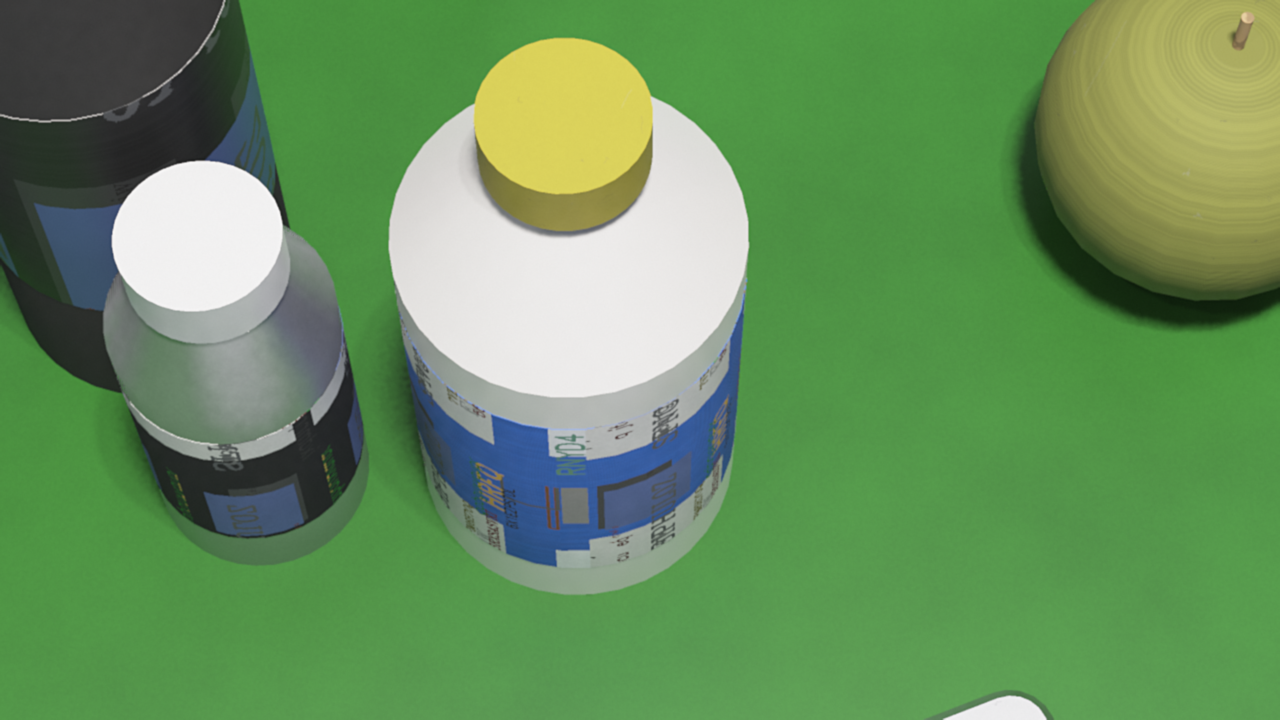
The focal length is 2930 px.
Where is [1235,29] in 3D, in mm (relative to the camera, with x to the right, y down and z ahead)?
(118, -66, 581)

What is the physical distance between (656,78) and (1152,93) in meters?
0.122

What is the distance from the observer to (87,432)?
61.6cm

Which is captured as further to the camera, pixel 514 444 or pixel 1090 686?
pixel 1090 686

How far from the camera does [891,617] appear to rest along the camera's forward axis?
598mm

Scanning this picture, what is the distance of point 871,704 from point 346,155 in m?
0.168

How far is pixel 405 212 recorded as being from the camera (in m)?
0.524

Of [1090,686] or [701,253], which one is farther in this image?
[1090,686]

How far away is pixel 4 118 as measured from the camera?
517 mm

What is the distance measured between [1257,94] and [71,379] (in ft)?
0.827

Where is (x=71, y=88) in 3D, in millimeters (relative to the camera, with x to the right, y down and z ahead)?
(-98, -47, 507)

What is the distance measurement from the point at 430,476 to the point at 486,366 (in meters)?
0.084

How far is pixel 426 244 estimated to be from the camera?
0.515 meters

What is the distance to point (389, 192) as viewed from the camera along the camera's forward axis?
0.641 m

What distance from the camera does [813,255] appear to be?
634mm

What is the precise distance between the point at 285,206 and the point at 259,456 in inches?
3.91

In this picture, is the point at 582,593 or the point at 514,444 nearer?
the point at 514,444

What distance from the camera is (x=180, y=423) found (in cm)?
54.1

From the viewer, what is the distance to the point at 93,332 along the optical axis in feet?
1.948

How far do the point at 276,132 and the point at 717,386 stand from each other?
0.493 ft

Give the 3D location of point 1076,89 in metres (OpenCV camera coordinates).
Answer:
(0.088, -0.055, 0.592)
